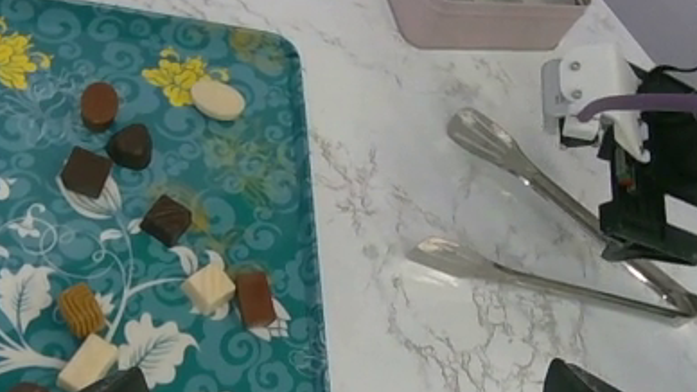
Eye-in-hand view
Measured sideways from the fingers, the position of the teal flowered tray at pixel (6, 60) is 0.236 m left.
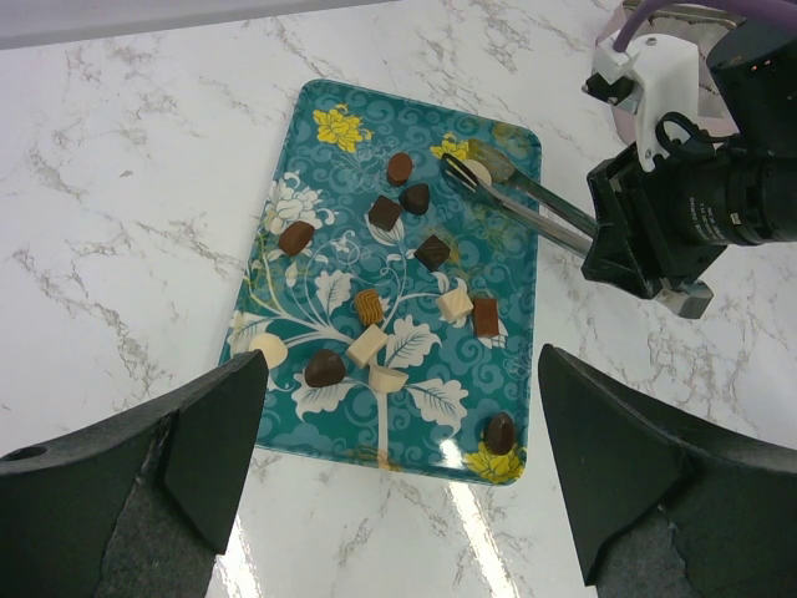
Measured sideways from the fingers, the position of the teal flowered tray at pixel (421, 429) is 0.015 m right.
